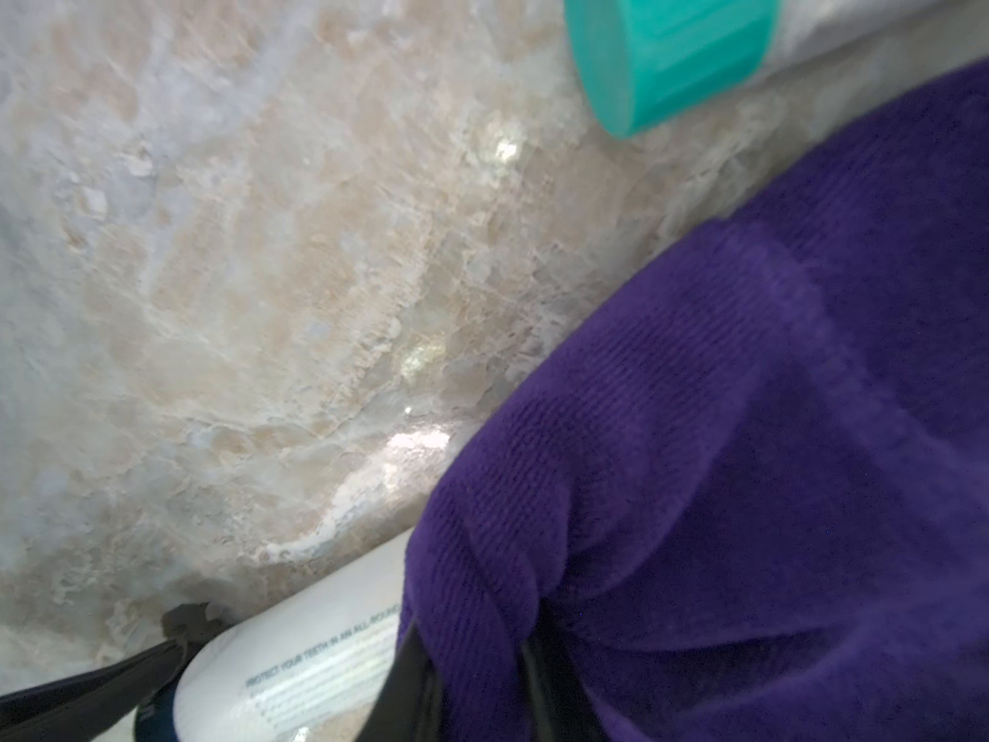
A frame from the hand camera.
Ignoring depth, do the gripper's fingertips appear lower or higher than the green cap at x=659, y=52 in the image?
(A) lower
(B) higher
(A)
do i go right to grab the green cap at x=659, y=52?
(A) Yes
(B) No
(A)
